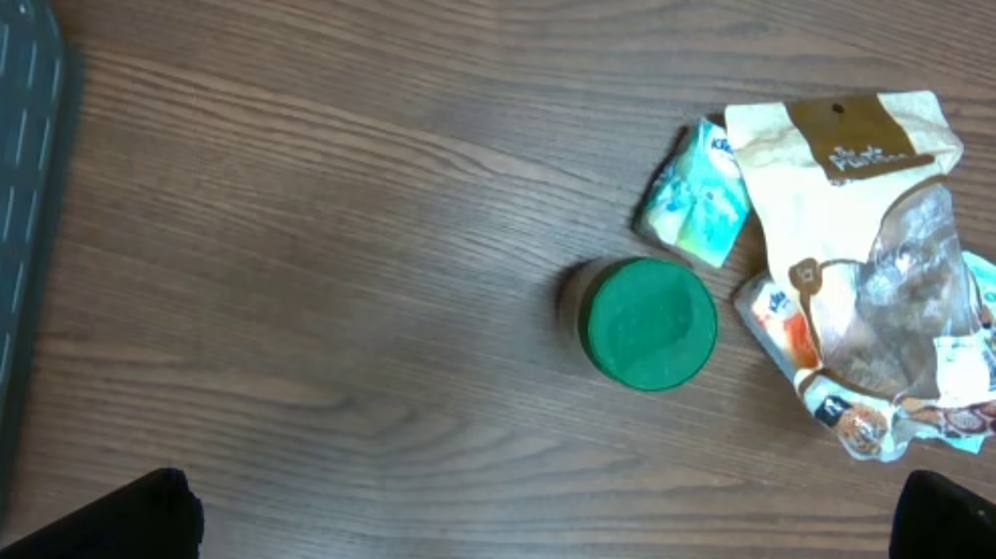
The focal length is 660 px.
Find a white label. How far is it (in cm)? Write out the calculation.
Pixel: (974, 382)
Opposite edges: (970, 336), (975, 404)
Apparent size = sqrt((975 - 970)^2 + (404 - 336)^2) = 68 px
Actual size: about 3.8 cm
Distance = focal length * actual size / apparent size = 660 * 3.8 / 68 = 36.9 cm
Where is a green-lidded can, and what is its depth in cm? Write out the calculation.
Pixel: (639, 311)
Opposite edges: (639, 259), (639, 388)
Apparent size = 388 - 259 = 129 px
Actual size: about 6.2 cm
Distance = focal length * actual size / apparent size = 660 * 6.2 / 129 = 31.7 cm
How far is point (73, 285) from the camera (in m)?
0.367
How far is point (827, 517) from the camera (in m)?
0.418
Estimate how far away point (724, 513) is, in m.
0.410
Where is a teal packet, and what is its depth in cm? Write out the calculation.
Pixel: (698, 206)
Opposite edges: (676, 249), (729, 144)
Apparent size = sqrt((729 - 676)^2 + (249 - 144)^2) = 118 px
Actual size: about 6.8 cm
Distance = focal length * actual size / apparent size = 660 * 6.8 / 118 = 38.0 cm
